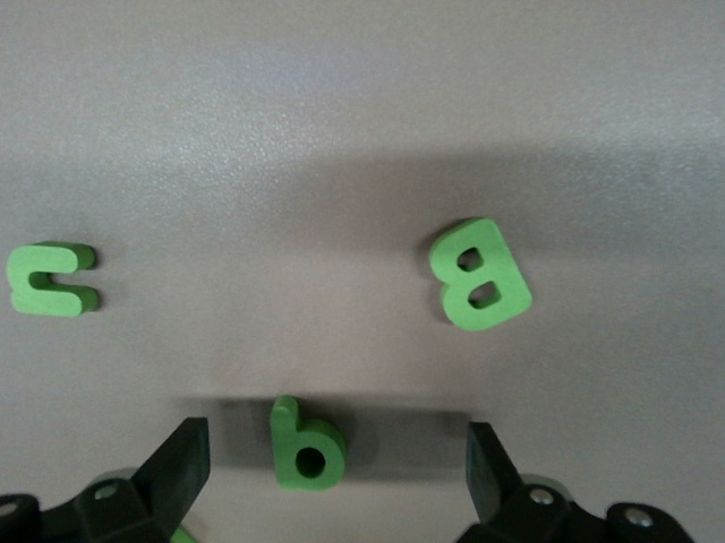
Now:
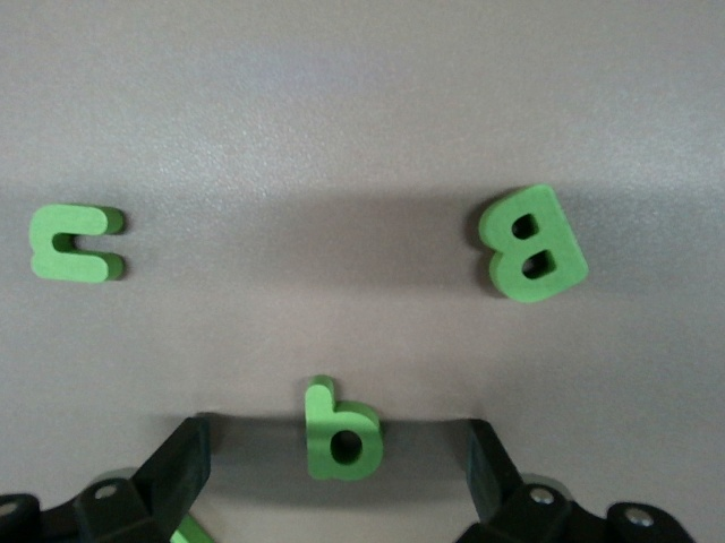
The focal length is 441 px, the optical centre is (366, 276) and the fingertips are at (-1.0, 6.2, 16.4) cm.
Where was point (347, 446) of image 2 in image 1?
[312, 460]
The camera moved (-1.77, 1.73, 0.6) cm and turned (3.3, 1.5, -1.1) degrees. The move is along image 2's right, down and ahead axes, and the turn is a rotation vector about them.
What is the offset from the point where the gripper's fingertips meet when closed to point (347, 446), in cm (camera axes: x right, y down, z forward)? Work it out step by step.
In image 1: (312, 460)
Lens distortion: small
With the camera's turn undone = (312, 460) rotated by (-3.3, -1.5, 1.1) degrees = (295, 490)
Shift in x = 295 − 347 = -52 px
Pixels from centre = 295 − 366 = -71 px
Depth = (focal length × move right − pixels from centre × move ahead) ÷ shift = (441 × (-1.77) − (-71) × 0.6) ÷ (-52) = (-780.57 − (-42.6)) ÷ (-52) = -737.97 ÷ (-52) = 14.2 cm
Right of the camera = (x − centre x) × depth ÷ focal length = (347 − 366) × 14.2 ÷ 441 = -0.6 cm
Down from the camera = (y − centre y) × depth ÷ focal length = (446 − 276) × 14.2 ÷ 441 = 5.5 cm
From the fingertips = (right, down, depth) − fingertips = (-0.6, 5.5, 14.2) − (-1.0, 6.2, 16.4) = (0.4, -0.7, -2.2) cm
Is that point where the fingertips would close? yes
